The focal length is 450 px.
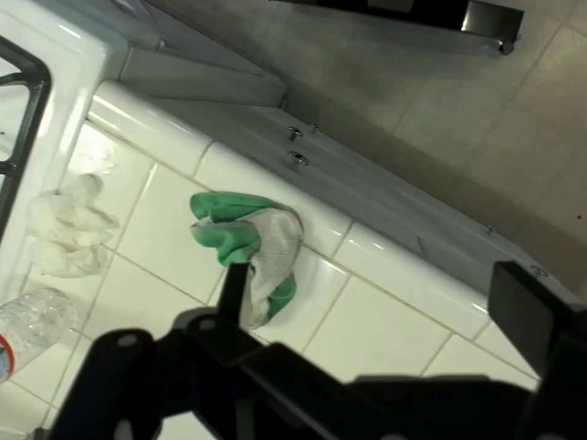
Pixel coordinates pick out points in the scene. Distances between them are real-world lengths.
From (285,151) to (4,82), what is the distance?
12.53 inches

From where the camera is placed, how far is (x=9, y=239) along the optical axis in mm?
502

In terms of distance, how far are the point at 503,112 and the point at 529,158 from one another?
0.157 m

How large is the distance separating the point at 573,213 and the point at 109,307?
1.333 meters

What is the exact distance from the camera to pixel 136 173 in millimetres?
454

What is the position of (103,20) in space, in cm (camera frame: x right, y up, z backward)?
(-19.7, 20.7, -46.5)

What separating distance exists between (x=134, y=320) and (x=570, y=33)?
1349 millimetres

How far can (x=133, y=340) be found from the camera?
10.5 cm

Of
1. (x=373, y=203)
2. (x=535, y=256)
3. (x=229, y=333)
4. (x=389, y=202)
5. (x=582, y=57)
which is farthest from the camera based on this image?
(x=535, y=256)

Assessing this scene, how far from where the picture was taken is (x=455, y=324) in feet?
1.383

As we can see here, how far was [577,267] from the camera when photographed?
4.471 ft

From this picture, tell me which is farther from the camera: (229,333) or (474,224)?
(474,224)

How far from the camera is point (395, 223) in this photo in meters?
0.561

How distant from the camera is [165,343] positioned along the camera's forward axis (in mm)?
114

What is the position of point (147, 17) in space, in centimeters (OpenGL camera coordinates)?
(-18.3, 25.4, -56.2)

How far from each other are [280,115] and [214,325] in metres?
1.046

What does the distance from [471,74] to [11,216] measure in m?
1.223

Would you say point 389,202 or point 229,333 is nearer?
point 229,333

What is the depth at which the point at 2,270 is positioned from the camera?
0.514 meters

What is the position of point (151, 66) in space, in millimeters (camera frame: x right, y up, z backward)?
(-163, 176, -514)

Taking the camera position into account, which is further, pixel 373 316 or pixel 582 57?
pixel 582 57

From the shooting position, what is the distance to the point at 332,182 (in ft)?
1.934

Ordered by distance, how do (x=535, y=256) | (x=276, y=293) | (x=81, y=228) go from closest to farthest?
(x=276, y=293)
(x=81, y=228)
(x=535, y=256)
